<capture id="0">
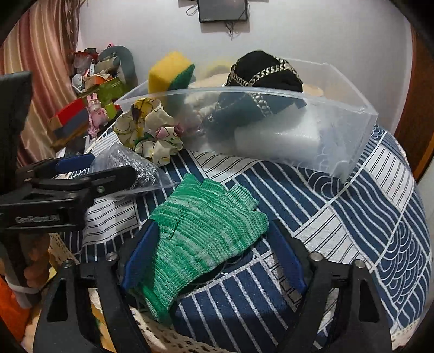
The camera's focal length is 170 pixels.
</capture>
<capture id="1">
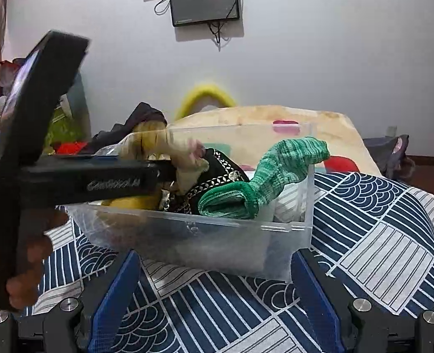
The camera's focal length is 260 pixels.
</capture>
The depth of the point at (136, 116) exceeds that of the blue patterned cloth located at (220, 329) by 79.2cm.
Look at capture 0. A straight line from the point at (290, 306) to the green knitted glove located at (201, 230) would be 7.8cm long.
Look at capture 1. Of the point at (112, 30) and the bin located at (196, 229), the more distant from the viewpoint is the point at (112, 30).
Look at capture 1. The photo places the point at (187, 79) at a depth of 155.8cm.
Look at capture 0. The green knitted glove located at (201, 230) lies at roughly 10.0cm from the camera.
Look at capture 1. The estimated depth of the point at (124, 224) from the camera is 22.2cm.
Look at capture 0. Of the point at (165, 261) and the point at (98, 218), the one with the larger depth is the point at (98, 218).
